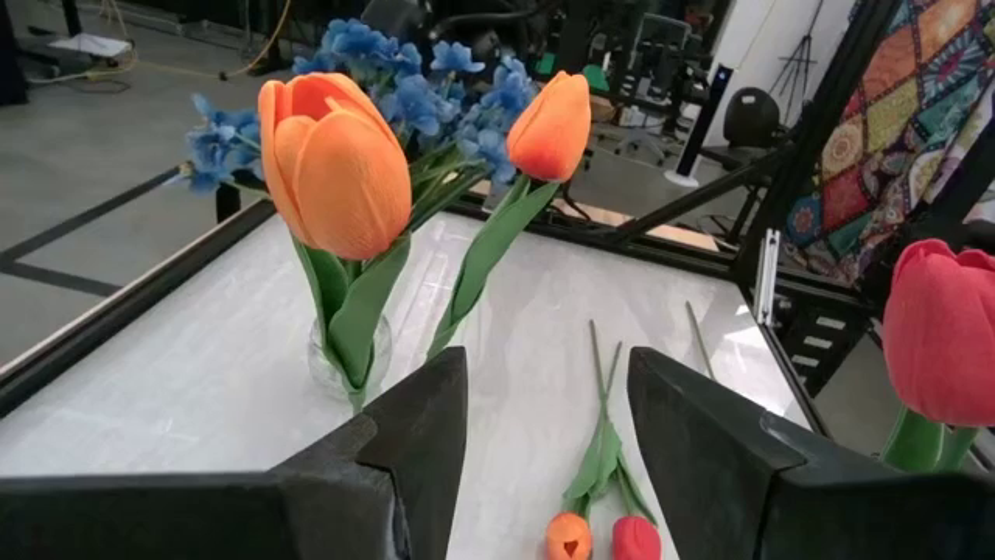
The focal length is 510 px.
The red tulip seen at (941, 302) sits 9.6 cm from the gripper's fingertips.
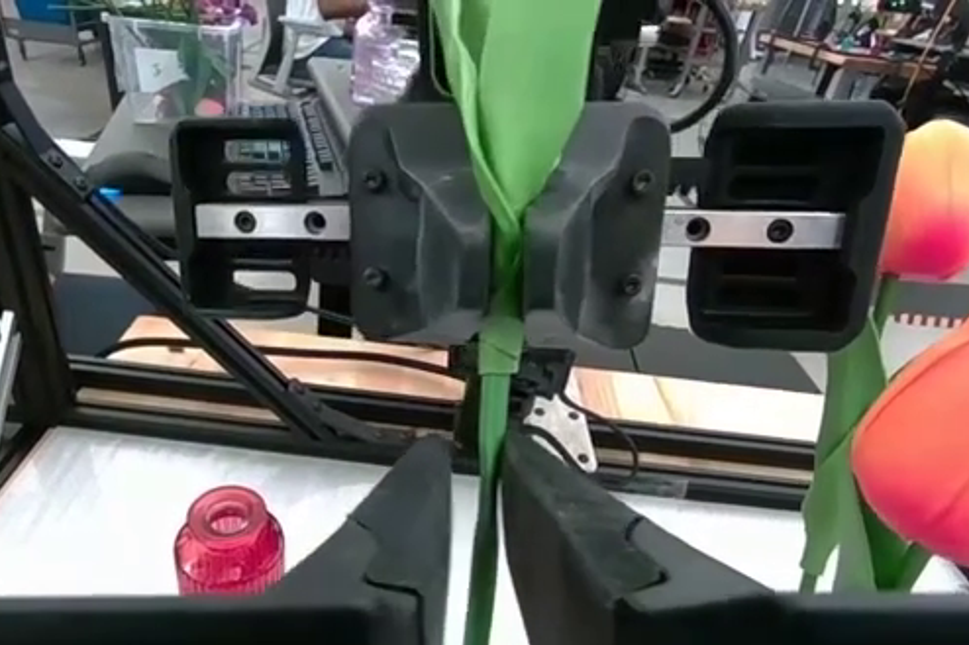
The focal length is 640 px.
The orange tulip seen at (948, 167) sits 16.5 cm from the gripper's fingertips.
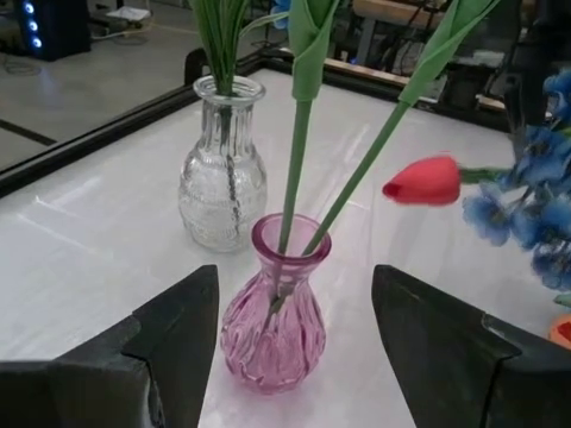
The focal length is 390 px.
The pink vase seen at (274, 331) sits 9.7 cm from the gripper's fingertips.
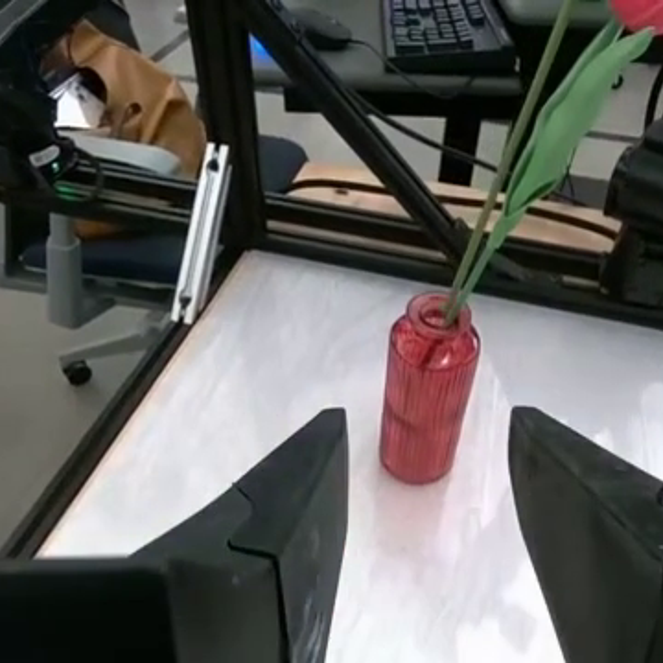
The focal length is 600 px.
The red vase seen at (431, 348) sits 22.0 cm from the gripper's fingertips.
